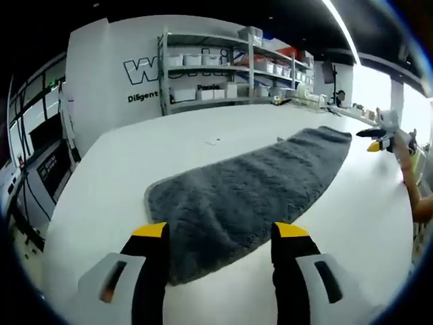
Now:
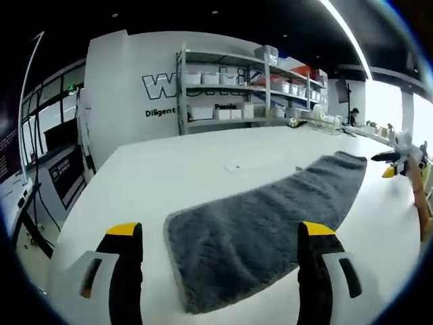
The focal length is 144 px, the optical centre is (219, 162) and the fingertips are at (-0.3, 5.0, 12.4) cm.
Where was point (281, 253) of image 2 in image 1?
[261, 217]
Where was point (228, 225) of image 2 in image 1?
[207, 191]
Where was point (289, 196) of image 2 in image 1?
[269, 163]
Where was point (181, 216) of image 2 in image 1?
[161, 185]
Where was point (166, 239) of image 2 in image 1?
[146, 209]
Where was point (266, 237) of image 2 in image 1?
[247, 201]
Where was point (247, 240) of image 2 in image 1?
[227, 206]
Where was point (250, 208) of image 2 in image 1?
[230, 174]
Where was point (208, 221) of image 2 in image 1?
[188, 188]
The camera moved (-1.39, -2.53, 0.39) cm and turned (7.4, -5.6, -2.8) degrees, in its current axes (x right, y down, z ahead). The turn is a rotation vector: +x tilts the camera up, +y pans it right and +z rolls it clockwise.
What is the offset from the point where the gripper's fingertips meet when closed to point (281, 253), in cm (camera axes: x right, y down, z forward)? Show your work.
Match in image 1: (261, 217)
Lens distortion: too large to triangulate
Depth by eye: about 14.2 cm
Right of the camera: about 7.8 cm
Down from the camera: about 11.5 cm
Offset = (right, down, depth) - fingertips = (7.8, 11.5, 14.2) - (-0.3, 5.0, 12.4) = (8.1, 6.5, 1.8) cm
Between the fingers? no
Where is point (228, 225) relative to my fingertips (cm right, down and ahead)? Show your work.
Match in image 1: (207, 191)
Lens distortion: too large to triangulate
Depth by eye: about 20.1 cm
Right of the camera: about 1.3 cm
Down from the camera: about 9.5 cm
Offset = (right, down, depth) - fingertips = (1.3, 9.5, 20.1) - (-0.3, 5.0, 12.4) = (1.6, 4.5, 7.7) cm
Between the fingers? no
